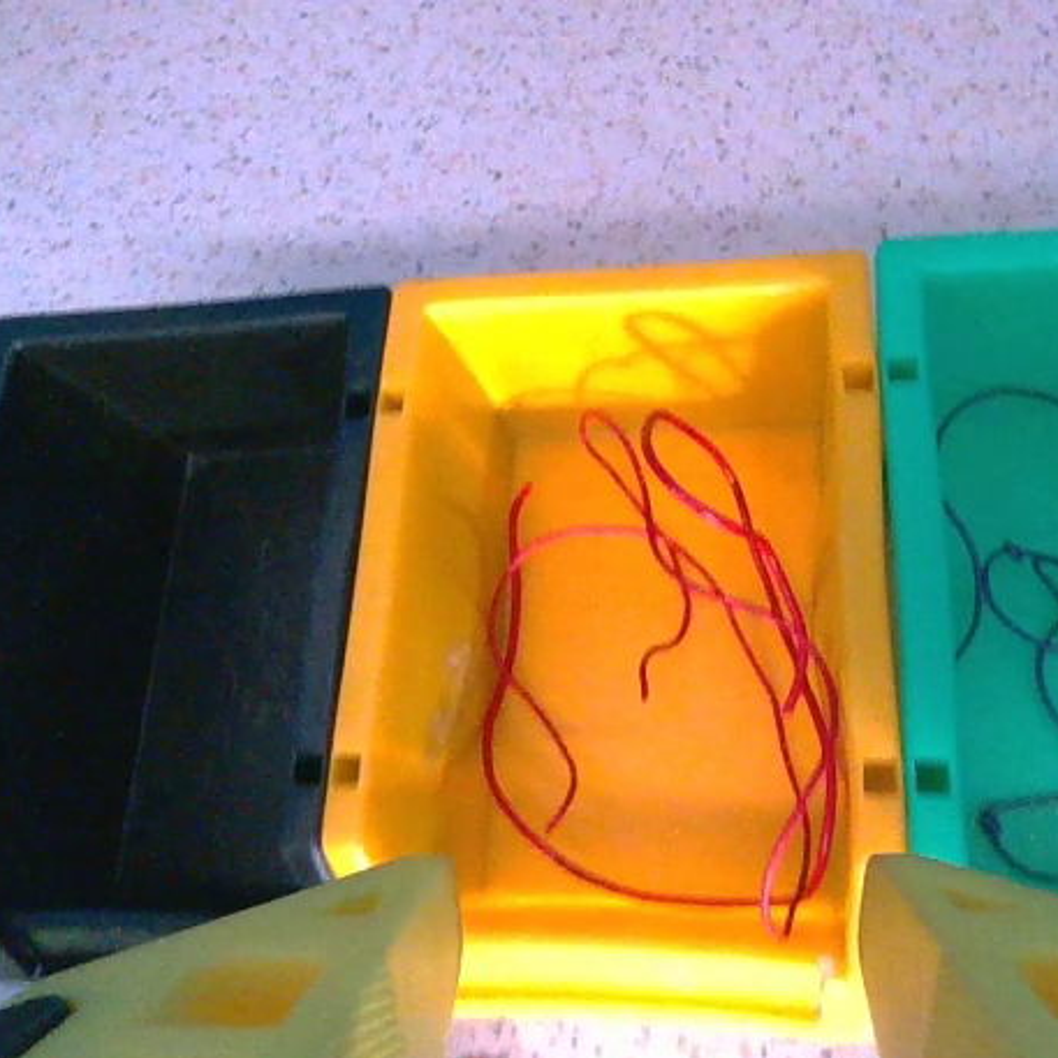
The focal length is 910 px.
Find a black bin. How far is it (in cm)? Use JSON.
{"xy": [123, 654], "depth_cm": 29.0}
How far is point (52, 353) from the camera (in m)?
0.251
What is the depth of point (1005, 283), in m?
0.210
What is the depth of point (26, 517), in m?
0.255
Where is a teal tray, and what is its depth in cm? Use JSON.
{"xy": [1049, 311], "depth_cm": 21.9}
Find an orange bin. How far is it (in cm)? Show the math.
Position in the image: (751, 348)
Edge pixels: (614, 272), (614, 1008)
Apparent size = 1008 − 272 = 736 px
Real size ≈ 17.7 cm
Depth = focal length × real size / apparent size = 910 × 17.7 / 736 = 21.9 cm
